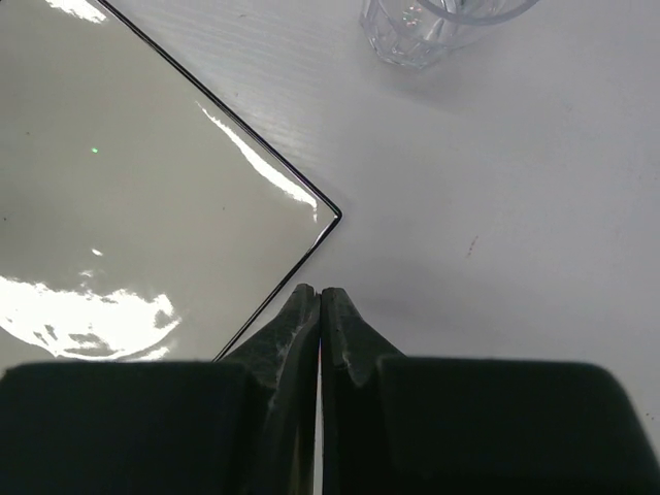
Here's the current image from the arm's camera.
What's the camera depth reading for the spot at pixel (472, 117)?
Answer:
About 26.6 cm.
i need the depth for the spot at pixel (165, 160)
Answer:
It's about 24.6 cm away.
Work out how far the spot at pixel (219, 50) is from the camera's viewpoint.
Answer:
24.4 cm from the camera.
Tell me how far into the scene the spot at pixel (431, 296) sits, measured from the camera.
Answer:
It's roughly 27.3 cm from the lens.
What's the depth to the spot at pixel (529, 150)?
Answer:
Its depth is about 27.2 cm.
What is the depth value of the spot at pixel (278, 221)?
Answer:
Looks like 25.7 cm.
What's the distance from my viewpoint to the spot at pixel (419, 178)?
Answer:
The depth is 26.5 cm.
